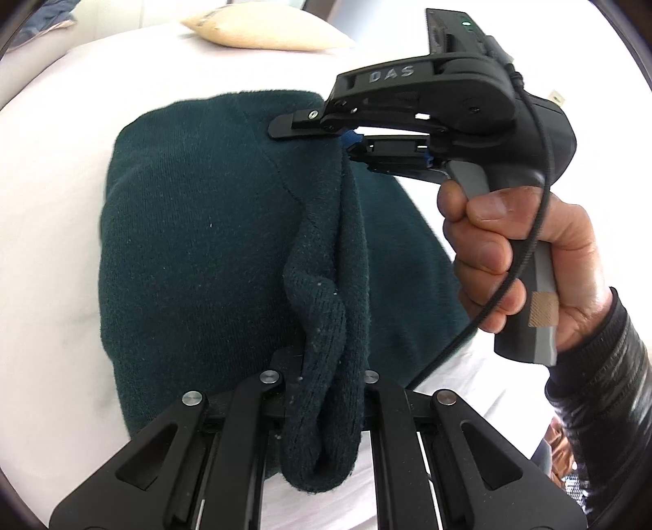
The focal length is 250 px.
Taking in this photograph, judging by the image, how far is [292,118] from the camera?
132mm

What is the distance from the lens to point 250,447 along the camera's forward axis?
48 mm

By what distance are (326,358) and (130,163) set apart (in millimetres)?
175

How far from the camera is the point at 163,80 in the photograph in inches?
11.30

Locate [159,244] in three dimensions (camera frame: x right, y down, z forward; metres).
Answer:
(-0.081, -0.010, 0.111)

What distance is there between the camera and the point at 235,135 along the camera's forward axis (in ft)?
0.456

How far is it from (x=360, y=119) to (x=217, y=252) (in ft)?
0.307

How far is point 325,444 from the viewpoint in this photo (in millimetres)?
64

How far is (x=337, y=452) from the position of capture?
0.063 m

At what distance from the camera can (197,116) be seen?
0.138 m

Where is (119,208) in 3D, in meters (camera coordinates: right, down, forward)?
(-0.118, -0.033, 0.113)

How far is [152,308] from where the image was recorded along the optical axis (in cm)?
10.2

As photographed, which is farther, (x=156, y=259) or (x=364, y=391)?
(x=156, y=259)

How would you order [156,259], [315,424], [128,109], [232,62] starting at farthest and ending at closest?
[232,62]
[128,109]
[156,259]
[315,424]

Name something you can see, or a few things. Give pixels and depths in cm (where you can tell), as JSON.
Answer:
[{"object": "dark green knitted garment", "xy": [195, 253], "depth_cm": 11.4}, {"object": "white bed sheet", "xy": [53, 203]}]

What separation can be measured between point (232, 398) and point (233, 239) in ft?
0.255

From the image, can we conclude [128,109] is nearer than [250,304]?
No

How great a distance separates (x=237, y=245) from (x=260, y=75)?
432 millimetres
